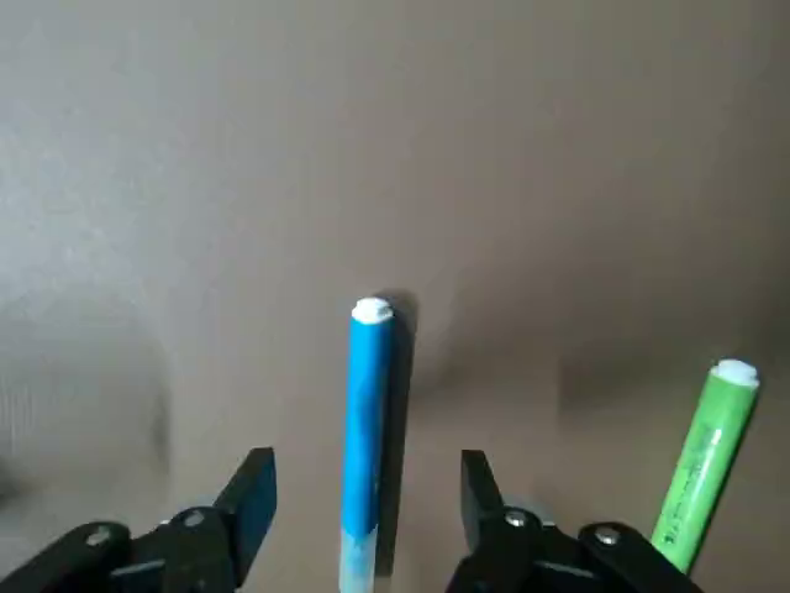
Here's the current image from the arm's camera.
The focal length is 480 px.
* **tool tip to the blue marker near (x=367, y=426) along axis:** 28mm
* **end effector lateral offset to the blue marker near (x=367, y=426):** left by 3mm
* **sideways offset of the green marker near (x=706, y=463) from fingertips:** right by 127mm
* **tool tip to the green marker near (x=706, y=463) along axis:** 26mm
